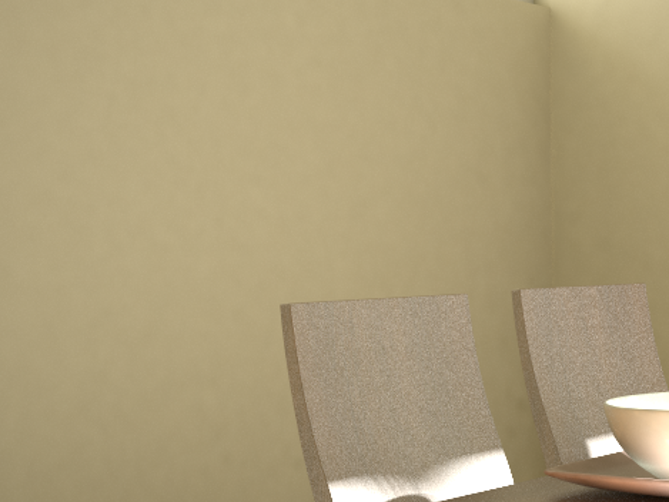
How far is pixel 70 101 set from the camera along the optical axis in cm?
415

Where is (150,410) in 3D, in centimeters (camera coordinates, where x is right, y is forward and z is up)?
(-62, 433, -54)

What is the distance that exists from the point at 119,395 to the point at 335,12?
171cm

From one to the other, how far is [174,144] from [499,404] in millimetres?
2031

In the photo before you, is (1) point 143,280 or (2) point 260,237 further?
(2) point 260,237

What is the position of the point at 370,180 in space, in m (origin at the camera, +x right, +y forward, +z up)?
(0.14, 5.06, 0.28)

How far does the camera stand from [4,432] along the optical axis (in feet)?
13.0

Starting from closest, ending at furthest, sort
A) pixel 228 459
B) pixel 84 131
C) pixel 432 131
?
pixel 84 131
pixel 228 459
pixel 432 131

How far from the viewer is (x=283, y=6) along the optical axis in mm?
4756

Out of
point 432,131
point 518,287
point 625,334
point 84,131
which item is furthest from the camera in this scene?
point 518,287

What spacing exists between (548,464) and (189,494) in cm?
269

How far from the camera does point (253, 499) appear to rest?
15.2 ft

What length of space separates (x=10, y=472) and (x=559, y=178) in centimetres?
294

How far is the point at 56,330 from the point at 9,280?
224 mm

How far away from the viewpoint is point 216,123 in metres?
4.54

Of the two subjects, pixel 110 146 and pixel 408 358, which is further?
pixel 110 146

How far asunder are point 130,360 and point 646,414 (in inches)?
121

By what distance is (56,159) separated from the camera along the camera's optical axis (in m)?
4.11

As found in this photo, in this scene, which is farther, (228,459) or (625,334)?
(228,459)

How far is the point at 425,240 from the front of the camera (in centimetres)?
528

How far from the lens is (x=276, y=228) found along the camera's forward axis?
472 centimetres

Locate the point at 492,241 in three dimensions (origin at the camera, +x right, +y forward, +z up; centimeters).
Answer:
(70, 557, 4)

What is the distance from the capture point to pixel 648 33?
548 centimetres
